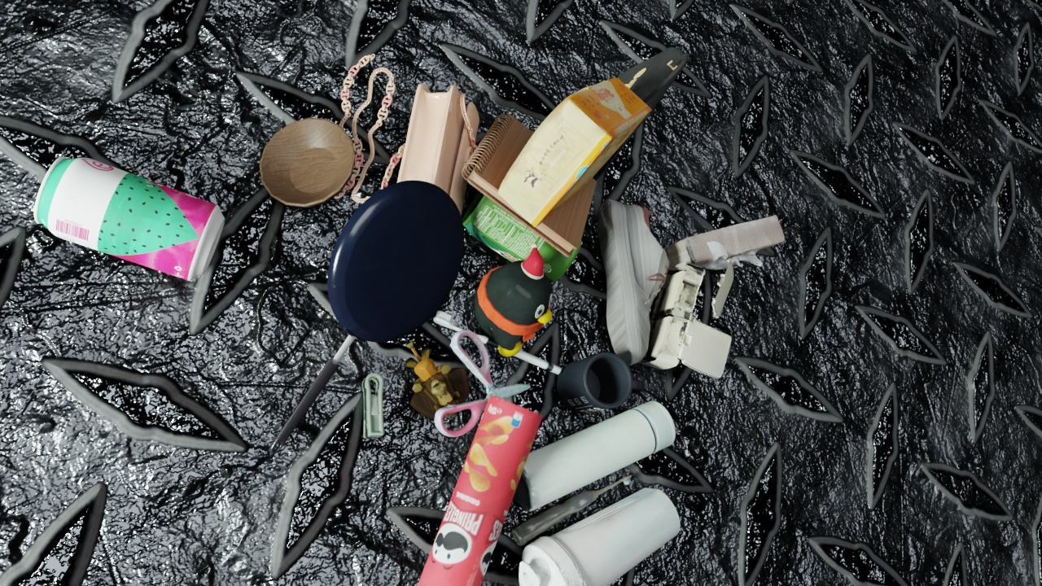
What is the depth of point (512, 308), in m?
0.89
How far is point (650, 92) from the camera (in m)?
1.01
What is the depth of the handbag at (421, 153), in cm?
96.8
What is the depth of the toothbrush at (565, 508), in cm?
95.9
